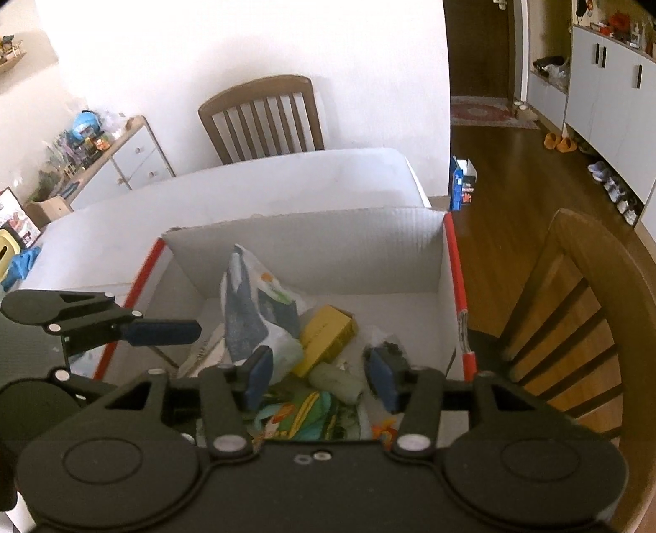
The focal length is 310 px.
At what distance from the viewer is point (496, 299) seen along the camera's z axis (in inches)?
43.31

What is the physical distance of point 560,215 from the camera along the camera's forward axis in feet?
1.13

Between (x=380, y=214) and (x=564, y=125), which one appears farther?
(x=564, y=125)

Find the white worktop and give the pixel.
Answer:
[246, 180]

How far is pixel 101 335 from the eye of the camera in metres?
0.14

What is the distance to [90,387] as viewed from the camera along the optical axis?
0.318ft

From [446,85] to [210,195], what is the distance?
101.3cm

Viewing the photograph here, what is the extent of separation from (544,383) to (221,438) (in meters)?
1.02

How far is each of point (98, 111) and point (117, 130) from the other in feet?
0.81

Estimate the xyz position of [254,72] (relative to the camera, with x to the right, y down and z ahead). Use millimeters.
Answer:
(-279, -753, 1012)

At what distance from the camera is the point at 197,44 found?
899mm

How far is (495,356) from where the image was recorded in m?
0.55

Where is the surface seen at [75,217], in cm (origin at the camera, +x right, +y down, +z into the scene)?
(-73.4, -15.4, 68.4)

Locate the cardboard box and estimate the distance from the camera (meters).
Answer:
(305, 247), 0.286 meters

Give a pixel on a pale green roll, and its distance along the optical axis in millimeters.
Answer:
(336, 383), 229 millimeters

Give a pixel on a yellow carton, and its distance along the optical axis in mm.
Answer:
(328, 334), 268 mm

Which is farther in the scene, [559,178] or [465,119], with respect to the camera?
[465,119]

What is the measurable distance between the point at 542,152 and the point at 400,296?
7.205ft

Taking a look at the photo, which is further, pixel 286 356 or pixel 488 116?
pixel 488 116

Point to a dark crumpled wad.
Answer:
(386, 349)

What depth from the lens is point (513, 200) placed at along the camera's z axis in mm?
1450

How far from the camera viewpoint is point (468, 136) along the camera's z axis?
195.2 centimetres
